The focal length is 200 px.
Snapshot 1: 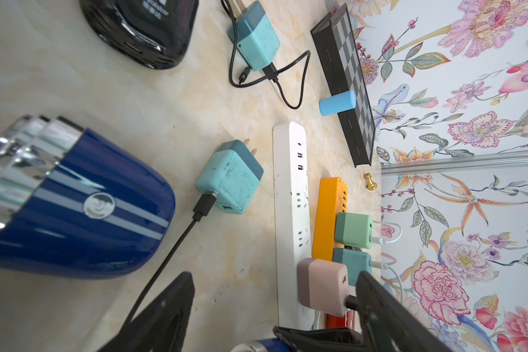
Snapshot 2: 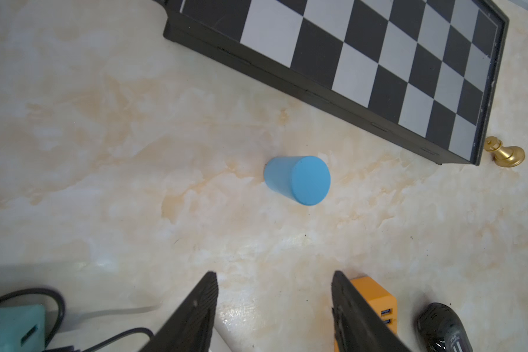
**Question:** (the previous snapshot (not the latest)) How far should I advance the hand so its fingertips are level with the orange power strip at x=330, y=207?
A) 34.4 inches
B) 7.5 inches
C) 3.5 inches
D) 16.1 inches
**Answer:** B

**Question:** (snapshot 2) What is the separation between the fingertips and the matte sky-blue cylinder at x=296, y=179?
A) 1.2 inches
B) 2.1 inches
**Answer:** B

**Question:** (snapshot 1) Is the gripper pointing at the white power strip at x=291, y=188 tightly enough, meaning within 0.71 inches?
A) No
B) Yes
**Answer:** A

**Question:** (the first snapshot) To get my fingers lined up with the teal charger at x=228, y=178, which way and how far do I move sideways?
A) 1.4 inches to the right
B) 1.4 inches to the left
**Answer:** B

